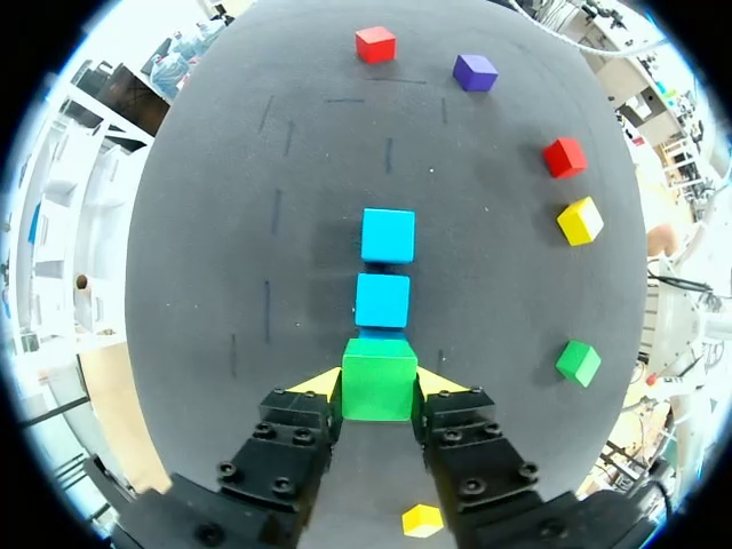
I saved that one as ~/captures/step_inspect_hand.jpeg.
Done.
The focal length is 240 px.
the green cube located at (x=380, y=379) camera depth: 0.091 m
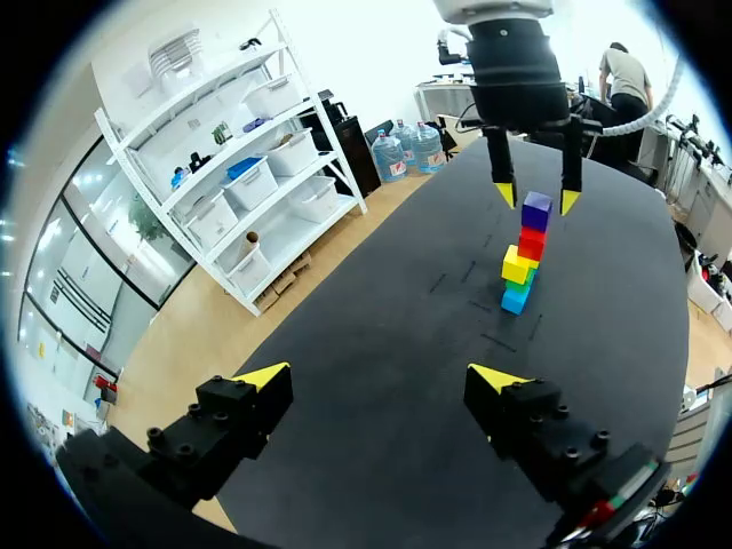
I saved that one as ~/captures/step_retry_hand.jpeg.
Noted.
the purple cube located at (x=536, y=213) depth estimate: 0.204 m
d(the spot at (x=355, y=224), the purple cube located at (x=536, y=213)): 1.591 m
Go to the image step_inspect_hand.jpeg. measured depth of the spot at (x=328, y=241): 0.168 m
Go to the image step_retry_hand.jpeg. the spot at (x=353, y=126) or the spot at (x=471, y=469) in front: the spot at (x=471, y=469)
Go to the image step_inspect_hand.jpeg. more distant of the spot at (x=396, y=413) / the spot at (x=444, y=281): the spot at (x=444, y=281)
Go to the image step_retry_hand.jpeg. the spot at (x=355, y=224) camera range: 1.726 m
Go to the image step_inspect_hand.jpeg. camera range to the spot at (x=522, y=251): 0.169 m
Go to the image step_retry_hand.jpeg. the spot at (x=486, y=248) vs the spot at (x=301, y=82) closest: the spot at (x=486, y=248)
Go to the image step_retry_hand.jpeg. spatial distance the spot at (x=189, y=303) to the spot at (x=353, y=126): 2.203 m
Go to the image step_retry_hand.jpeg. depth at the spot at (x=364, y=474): 0.216 m
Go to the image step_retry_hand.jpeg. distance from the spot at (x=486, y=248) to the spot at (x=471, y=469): 0.328 m
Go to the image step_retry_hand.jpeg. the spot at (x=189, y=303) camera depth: 1.844 m
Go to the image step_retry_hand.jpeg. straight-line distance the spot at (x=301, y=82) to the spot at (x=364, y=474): 1.682 m
